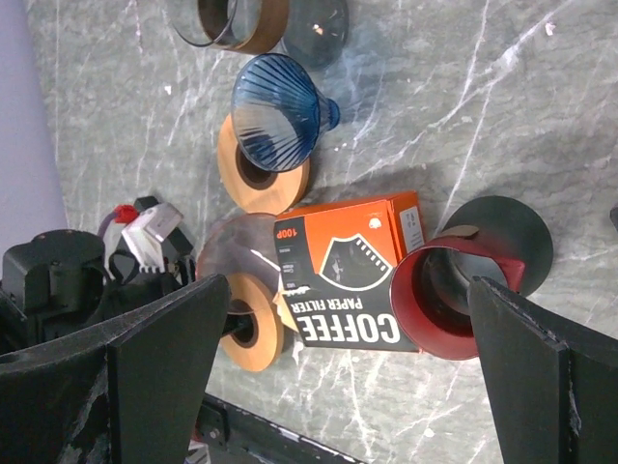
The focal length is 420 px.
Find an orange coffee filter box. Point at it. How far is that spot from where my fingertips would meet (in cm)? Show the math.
Where the fingertips would meet: at (348, 283), depth ≈ 14.9 cm
Orange coffee filter box: at (344, 241), depth ≈ 36.4 cm
Forward = object depth − fingertip depth = 36.4 − 14.9 = 21.5 cm
Right of the fingertips ≈ -1.2 cm
Down from the fingertips ≈ -0.9 cm
Straight-line distance = √(forward² + right² + down²) = √(21.5² + (-1.2)² + (-0.9)²) = 21.6 cm
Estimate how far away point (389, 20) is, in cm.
36.1
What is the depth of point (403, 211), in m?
0.353
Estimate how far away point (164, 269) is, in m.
0.434
